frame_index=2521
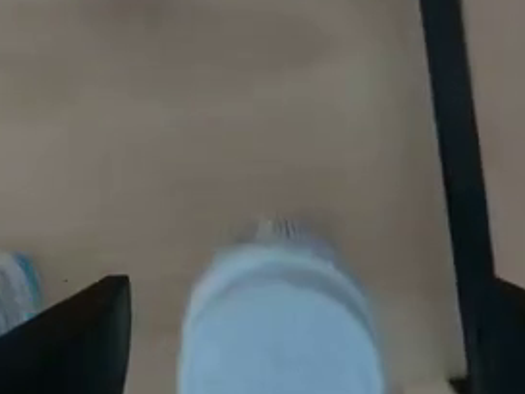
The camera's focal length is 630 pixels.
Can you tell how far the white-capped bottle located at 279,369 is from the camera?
About 13.3 centimetres.

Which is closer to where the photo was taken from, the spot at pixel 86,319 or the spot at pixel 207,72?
the spot at pixel 86,319

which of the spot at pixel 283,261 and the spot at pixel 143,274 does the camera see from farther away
The spot at pixel 143,274 sits farther back.

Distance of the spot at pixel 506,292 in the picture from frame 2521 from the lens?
It's about 9.8 centimetres away.

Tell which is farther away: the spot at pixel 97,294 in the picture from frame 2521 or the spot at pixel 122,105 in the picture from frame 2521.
The spot at pixel 122,105 in the picture from frame 2521 lies farther out.

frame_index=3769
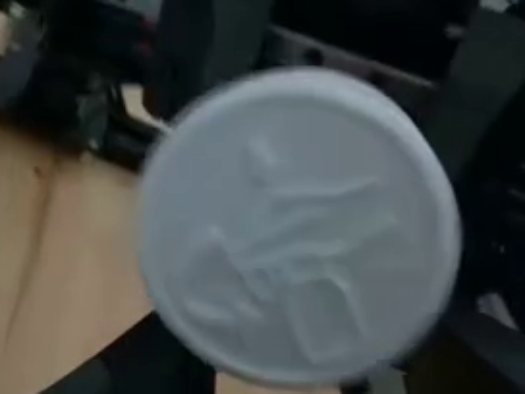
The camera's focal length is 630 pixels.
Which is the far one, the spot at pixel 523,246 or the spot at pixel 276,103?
The spot at pixel 523,246 is farther.

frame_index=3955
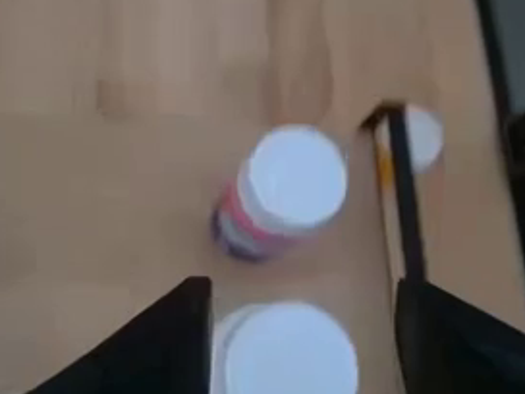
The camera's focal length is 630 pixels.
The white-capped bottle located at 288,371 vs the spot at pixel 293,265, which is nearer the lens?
The white-capped bottle located at 288,371, it seems.

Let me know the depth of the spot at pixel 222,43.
Somewhere near 50.0 centimetres.

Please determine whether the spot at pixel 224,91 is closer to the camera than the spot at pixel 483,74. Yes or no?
Yes.

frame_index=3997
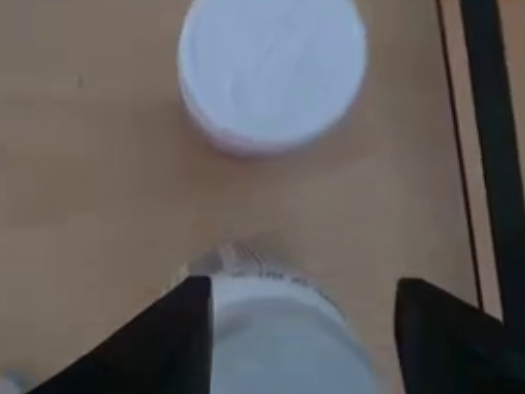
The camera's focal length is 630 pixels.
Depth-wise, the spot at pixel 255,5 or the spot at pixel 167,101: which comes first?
Closer: the spot at pixel 255,5

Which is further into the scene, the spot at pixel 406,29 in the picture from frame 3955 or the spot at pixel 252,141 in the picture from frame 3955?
I think the spot at pixel 406,29 in the picture from frame 3955.

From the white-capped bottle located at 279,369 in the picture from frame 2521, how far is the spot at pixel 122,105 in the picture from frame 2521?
Straight line: 12.4 centimetres.

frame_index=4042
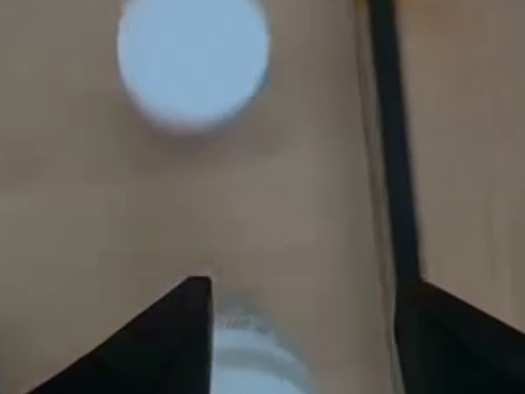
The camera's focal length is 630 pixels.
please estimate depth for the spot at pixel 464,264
The camera is 41.3 centimetres from the spot at pixel 464,264.

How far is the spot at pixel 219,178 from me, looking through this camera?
Roughly 23.8 centimetres.

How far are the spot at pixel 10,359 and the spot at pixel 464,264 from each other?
Estimated: 29.4 centimetres.

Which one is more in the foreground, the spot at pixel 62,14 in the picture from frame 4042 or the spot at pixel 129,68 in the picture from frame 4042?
The spot at pixel 129,68 in the picture from frame 4042 sits closer.

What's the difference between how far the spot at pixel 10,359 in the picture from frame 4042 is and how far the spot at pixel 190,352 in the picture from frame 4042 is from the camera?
It's 14.1 centimetres deeper.

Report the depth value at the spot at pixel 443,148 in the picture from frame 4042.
41.1 centimetres from the camera.

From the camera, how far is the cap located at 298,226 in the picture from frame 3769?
Around 7.3 centimetres.

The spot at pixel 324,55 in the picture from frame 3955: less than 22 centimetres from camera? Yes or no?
No.

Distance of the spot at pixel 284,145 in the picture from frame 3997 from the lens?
That's 13.5 centimetres.

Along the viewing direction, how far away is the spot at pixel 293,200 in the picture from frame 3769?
Depth: 7.3 centimetres.

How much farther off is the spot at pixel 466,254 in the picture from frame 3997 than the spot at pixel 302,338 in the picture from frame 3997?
It's 9.4 centimetres farther away.

